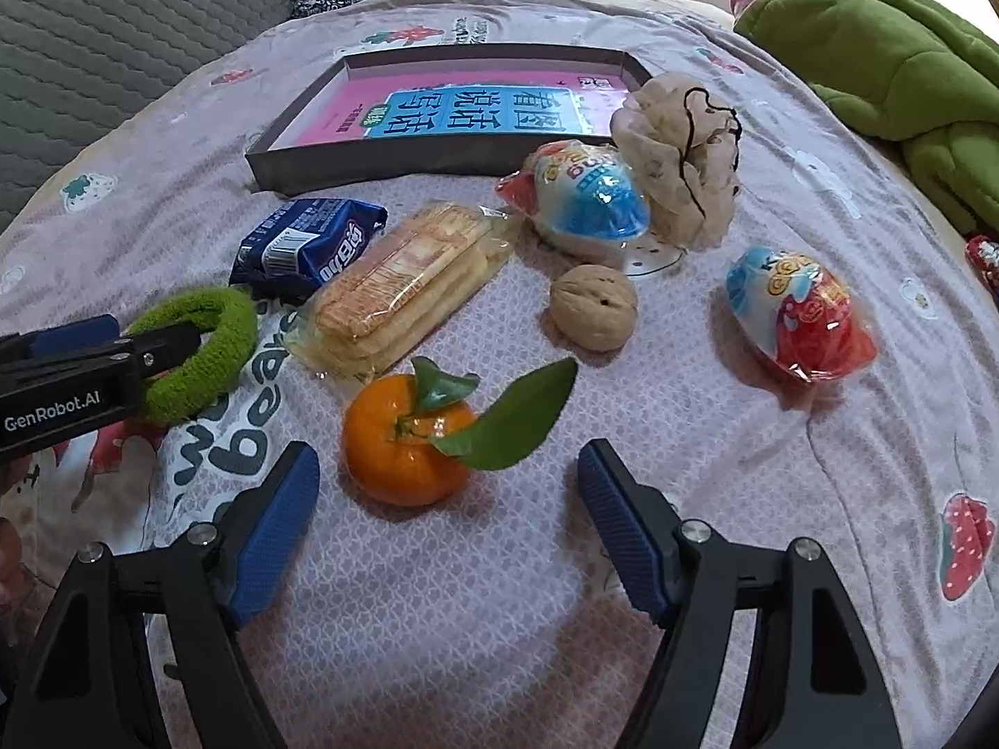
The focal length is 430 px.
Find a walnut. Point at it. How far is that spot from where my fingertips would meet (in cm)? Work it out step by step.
Where the fingertips would meet: pixel (454, 451), depth ≈ 12.9 cm
Walnut: pixel (593, 304), depth ≈ 14.2 cm
Forward = object depth - fingertip depth = 14.2 - 12.9 = 1.3 cm
Right of the fingertips ≈ 4.9 cm
Down from the fingertips ≈ -4.7 cm
Total distance = √(forward² + right² + down²) = √(1.3² + 4.9² + (-4.7)²) = 6.9 cm
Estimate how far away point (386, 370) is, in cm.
14.9
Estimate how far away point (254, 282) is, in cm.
19.5
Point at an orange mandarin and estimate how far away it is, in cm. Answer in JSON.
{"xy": [406, 442], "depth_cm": 10.4}
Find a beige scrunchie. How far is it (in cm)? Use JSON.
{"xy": [679, 156], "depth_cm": 16.0}
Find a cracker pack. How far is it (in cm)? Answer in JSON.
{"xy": [410, 284], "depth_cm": 14.4}
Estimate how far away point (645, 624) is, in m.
0.090
